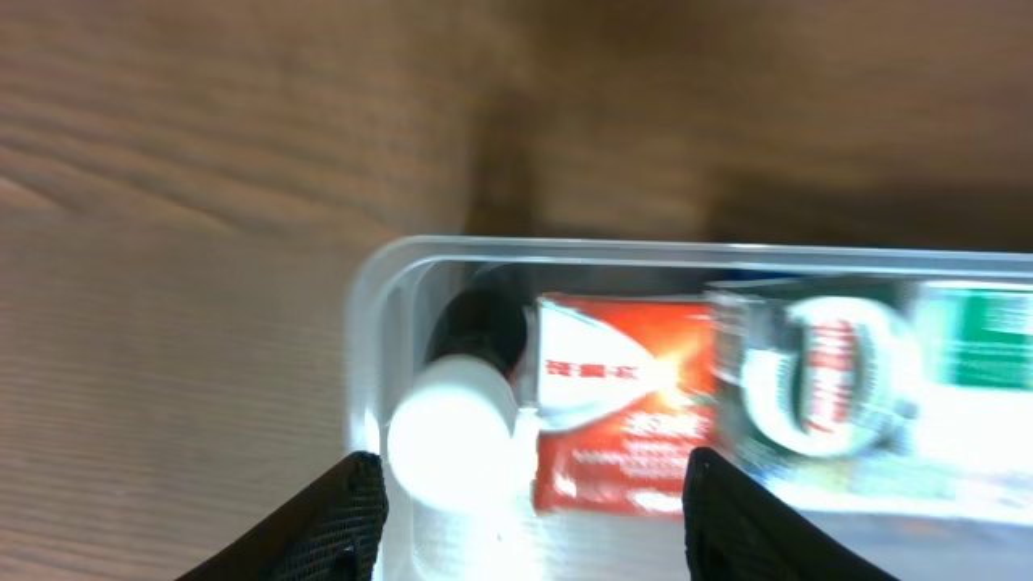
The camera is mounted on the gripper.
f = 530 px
Q: Would you say the white cap seen at (449, 430) is wider than 1.3 cm?
A: No
B: Yes
A: B: Yes
Q: Which way, closer to the camera or farther from it, must the white cap seen at (449, 430) be carried to arrive at the container seen at (514, 546)?
A: farther
B: closer
A: A: farther
Q: Ignoring left and right, is the white cap seen at (449, 430) up or down from the container seen at (514, 546) in the picture?
A: up
B: down
A: A: up
